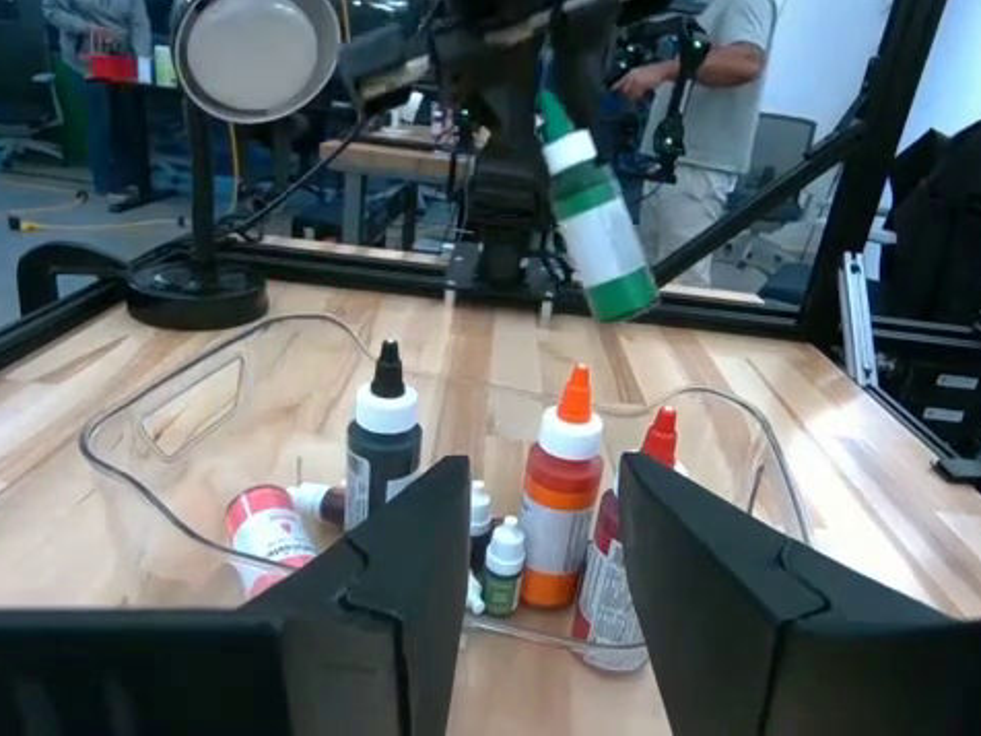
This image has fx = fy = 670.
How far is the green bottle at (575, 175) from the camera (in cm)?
34.2
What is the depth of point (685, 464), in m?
0.483
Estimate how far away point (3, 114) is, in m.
4.077
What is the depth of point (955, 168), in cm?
202.8
